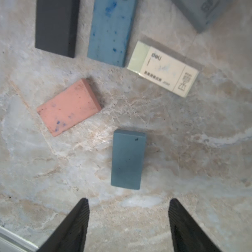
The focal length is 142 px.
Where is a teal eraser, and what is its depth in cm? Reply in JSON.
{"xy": [127, 159], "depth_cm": 11.1}
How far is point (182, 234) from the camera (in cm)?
7.3
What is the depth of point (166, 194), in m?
0.127
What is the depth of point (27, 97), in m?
0.117
